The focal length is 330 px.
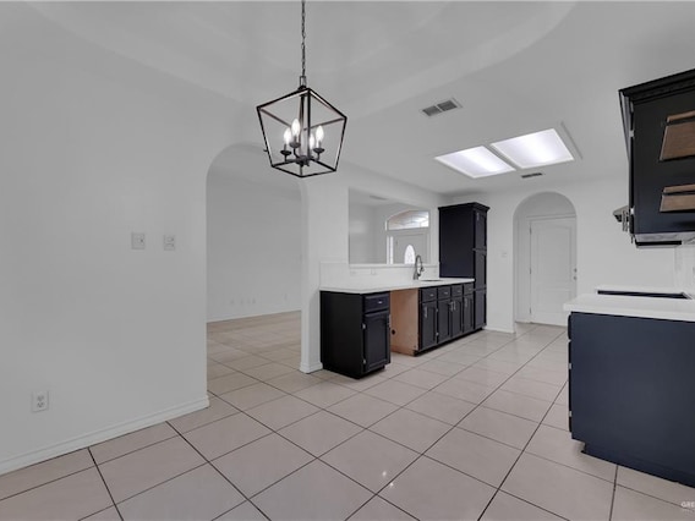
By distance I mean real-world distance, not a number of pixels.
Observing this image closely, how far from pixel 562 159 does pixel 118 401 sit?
5068 millimetres

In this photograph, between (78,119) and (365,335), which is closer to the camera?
(78,119)

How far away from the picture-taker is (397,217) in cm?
921

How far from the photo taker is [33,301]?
206 cm

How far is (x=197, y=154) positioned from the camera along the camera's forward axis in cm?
276

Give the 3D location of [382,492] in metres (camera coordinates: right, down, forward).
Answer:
(0.18, 1.20, 1.71)

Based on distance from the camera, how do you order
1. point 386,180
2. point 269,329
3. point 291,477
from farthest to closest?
1. point 269,329
2. point 386,180
3. point 291,477

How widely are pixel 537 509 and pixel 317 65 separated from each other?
3.08 metres

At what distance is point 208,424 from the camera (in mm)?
2483

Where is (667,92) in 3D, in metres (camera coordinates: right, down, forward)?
(1.75, -0.92, 1.75)

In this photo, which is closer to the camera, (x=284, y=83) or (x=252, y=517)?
(x=252, y=517)

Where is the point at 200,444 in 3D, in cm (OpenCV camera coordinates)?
(-96, 120, 221)

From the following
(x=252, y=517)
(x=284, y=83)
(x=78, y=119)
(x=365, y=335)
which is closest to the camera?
(x=252, y=517)

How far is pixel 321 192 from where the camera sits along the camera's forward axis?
12.5ft

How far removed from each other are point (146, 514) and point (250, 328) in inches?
178

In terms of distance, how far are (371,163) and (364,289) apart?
1688mm

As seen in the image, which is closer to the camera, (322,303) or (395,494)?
(395,494)

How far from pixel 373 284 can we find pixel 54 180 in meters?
3.38

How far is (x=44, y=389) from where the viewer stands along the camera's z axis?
82.2 inches

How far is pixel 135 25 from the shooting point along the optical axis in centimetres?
213

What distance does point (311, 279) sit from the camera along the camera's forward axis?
3682 millimetres

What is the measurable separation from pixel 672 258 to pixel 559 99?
123 inches

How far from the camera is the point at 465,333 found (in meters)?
5.21
